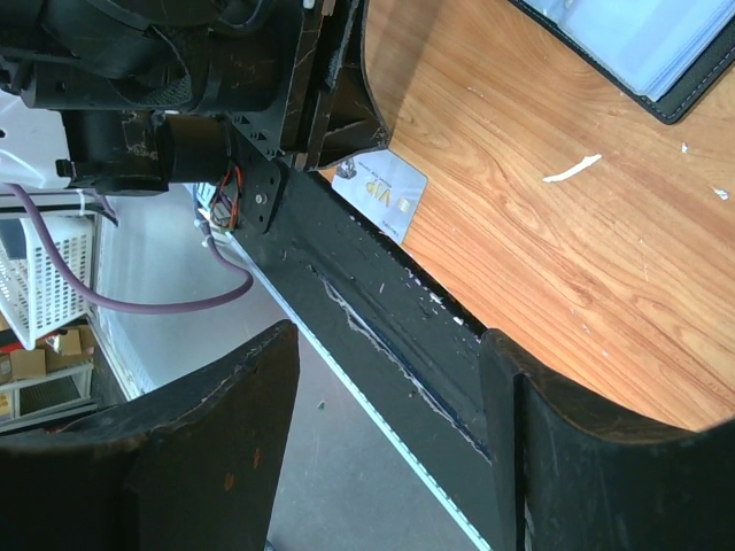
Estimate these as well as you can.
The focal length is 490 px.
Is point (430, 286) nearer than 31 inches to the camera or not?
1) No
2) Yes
2)
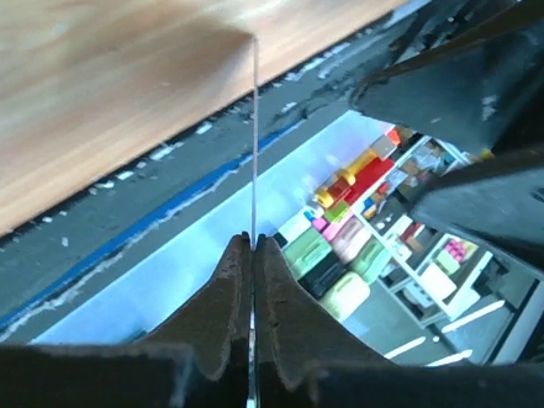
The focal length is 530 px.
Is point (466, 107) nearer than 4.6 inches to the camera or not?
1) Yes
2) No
2)
